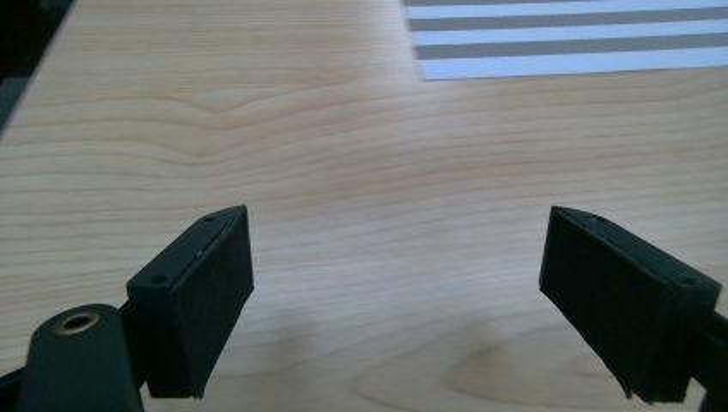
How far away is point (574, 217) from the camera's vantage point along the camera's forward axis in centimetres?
8.7

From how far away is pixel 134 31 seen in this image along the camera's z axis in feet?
0.647

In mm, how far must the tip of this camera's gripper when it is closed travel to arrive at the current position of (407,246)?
24

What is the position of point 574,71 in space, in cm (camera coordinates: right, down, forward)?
(10.4, -6.7, 18.3)

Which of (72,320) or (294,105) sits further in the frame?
(294,105)

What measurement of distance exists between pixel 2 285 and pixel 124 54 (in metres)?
0.121

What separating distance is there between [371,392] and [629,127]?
0.157 metres

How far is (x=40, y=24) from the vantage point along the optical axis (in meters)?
0.201

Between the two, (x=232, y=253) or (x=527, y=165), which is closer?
(x=232, y=253)

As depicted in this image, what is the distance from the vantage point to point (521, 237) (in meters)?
0.138

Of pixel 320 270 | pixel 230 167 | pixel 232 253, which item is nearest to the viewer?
pixel 232 253

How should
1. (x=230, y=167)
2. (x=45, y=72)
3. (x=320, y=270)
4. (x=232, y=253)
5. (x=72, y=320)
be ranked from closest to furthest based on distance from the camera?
(x=72, y=320), (x=232, y=253), (x=320, y=270), (x=230, y=167), (x=45, y=72)

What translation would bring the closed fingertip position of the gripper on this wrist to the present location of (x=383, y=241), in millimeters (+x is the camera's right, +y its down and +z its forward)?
(-2, 5, 23)

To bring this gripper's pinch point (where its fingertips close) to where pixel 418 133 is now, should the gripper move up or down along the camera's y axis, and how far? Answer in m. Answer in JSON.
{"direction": "up", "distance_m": 0.039}

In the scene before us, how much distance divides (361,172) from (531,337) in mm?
85

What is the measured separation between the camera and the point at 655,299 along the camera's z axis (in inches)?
2.54

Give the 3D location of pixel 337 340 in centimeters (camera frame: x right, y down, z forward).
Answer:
(-0.9, 4.3, 11.9)

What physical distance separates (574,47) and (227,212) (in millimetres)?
194

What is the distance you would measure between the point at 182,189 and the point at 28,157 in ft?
0.233

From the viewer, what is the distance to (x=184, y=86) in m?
0.177

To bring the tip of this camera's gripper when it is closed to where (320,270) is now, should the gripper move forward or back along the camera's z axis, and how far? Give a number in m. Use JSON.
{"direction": "forward", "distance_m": 0.018}

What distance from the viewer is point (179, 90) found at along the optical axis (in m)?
0.175

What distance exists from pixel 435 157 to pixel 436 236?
1.44 inches

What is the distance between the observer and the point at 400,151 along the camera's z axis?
15.7cm

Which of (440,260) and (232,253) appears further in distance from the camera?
(440,260)

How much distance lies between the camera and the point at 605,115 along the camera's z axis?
0.552 ft

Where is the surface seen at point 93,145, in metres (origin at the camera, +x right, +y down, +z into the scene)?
(-0.116, -0.026, 0.159)
